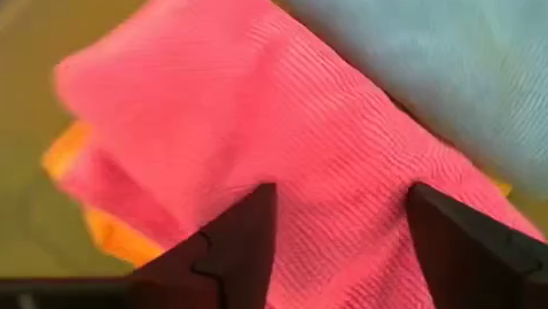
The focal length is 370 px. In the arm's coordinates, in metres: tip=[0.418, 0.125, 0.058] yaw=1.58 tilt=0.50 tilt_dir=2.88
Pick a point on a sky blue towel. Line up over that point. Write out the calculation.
Sky blue towel: at (505, 22)
Where the gripper would land: (344, 201)
Offset right in the picture ≈ 0.057 m
Offset up in the picture ≈ 0.059 m
Picture right, in the arm's axes = (cos(yaw), sin(yaw)) = (cos(1.58), sin(1.58)) = (-0.009, 1.000)
Picture up, in the arm's axes = (-sin(yaw), cos(yaw)) = (-1.000, -0.009)
Move = offset right * picture right + offset up * picture up = 0.057 * (-0.009, 1.000) + 0.059 * (-1.000, -0.009) = (-0.060, 0.056) m
New position = tip + move = (0.418, 0.125) + (-0.060, 0.056) = (0.358, 0.181) m
Length of the move = sqrt((-0.060)^2 + 0.056^2) = 0.082 m
Lined up to begin with (within 0.02 m)? 0.082 >= 0.02, so no
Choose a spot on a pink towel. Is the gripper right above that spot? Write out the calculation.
Pink towel: at (224, 105)
Where the gripper would land: (344, 201)
Offset right in the picture ≈ -0.036 m
Offset up in the picture ≈ 0.027 m
Picture right, in the arm's axes = (cos(yaw), sin(yaw)) = (cos(1.58), sin(1.58)) = (-0.009, 1.000)
Picture up, in the arm's axes = (-sin(yaw), cos(yaw)) = (-1.000, -0.009)
Move = offset right * picture right + offset up * picture up = -0.036 * (-0.009, 1.000) + 0.027 * (-1.000, -0.009) = (-0.027, -0.036) m
New position = tip + move = (0.418, 0.125) + (-0.027, -0.036) = (0.391, 0.089) m
Length of the move = sqrt((-0.027)^2 + (-0.036)^2) = 0.045 m
Lined up (within 0.02 m)? 0.045 >= 0.02, so no
